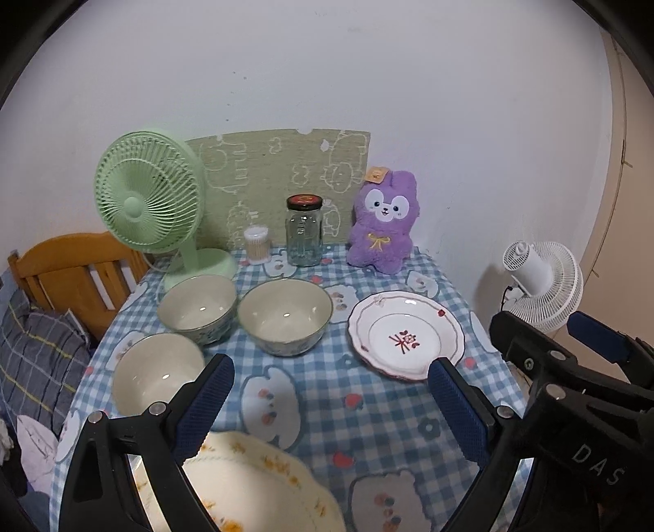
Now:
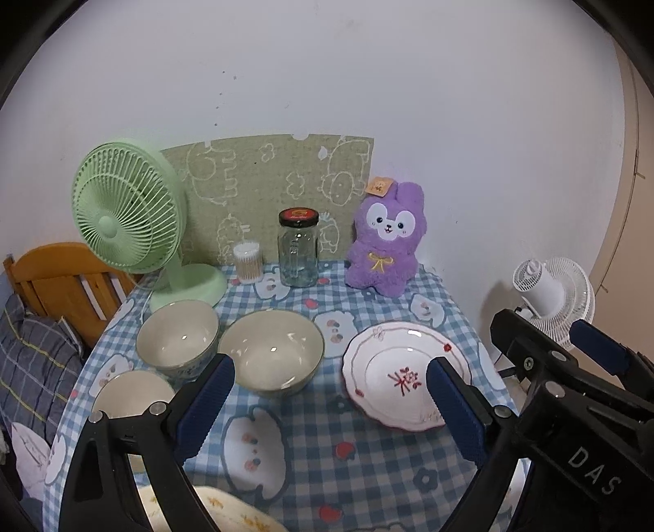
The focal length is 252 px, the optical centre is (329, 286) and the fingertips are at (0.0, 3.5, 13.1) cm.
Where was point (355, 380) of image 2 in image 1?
[360, 338]
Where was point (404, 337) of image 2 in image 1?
[401, 305]
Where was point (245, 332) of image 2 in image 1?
[260, 300]
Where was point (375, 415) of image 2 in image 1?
[379, 366]
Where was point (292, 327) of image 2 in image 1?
[302, 293]
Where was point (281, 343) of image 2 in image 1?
[293, 307]
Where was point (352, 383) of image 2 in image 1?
[358, 341]
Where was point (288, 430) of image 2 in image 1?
[301, 385]
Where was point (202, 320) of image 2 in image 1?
[219, 292]
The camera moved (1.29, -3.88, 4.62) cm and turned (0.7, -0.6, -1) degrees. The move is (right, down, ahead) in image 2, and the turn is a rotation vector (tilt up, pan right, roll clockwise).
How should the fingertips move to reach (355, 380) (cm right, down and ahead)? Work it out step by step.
Match in image 1: (360, 338)
Lens distortion: too large to triangulate
Depth by eye ≈ 29.4 cm
Right of the camera ≈ 3.2 cm
Down from the camera ≈ 11.7 cm
From the fingertips = (right, down, depth) - fingertips = (3.2, 11.7, 29.4) - (0.0, 3.5, 13.1) = (3.2, 8.2, 16.3) cm
Between the fingers? no
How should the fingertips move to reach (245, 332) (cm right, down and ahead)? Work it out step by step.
Match in image 1: (260, 300)
Lens distortion: too large to triangulate
Depth by eye ≈ 30.9 cm
Right of the camera ≈ -11.0 cm
Down from the camera ≈ 6.0 cm
From the fingertips = (right, down, depth) - fingertips = (-11.0, 6.0, 30.9) - (0.0, 3.5, 13.1) = (-11.0, 2.5, 17.8) cm
Between the fingers? no
